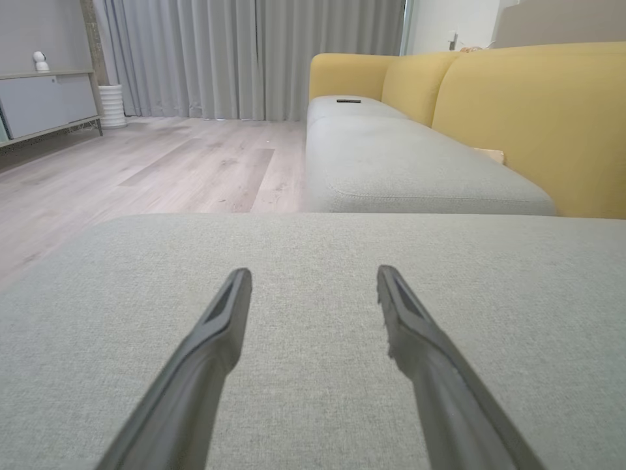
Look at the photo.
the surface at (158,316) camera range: 0.27 metres.
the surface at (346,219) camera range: 0.48 metres.
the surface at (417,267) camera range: 0.34 metres.
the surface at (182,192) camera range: 1.57 metres.
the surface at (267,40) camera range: 3.35 metres.
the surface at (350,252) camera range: 0.37 metres.
